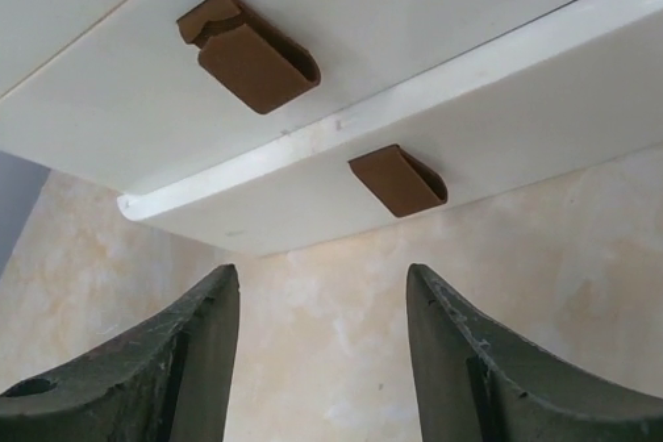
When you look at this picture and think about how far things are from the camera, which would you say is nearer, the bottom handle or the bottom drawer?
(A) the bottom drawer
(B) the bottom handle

(A)

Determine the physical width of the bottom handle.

0.021 metres

